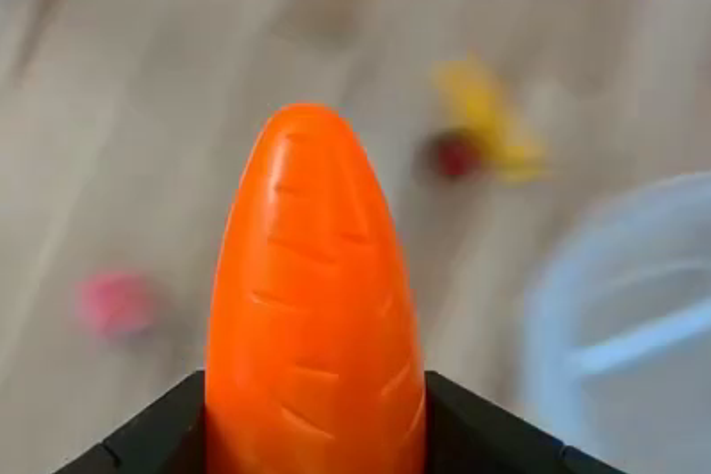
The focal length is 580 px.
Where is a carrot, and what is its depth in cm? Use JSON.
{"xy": [312, 364], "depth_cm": 8.4}
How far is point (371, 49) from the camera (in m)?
0.28
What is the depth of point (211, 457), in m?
0.09
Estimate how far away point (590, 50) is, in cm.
28.8
